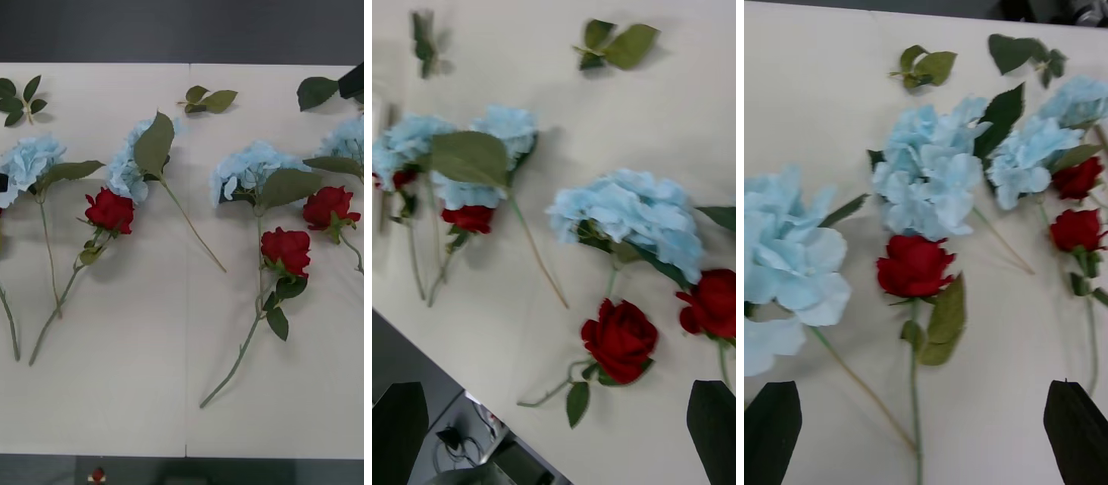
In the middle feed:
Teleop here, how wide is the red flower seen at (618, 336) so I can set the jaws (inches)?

2.8

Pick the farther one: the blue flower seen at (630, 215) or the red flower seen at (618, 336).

red flower

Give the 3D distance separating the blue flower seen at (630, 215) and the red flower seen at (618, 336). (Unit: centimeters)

13.4

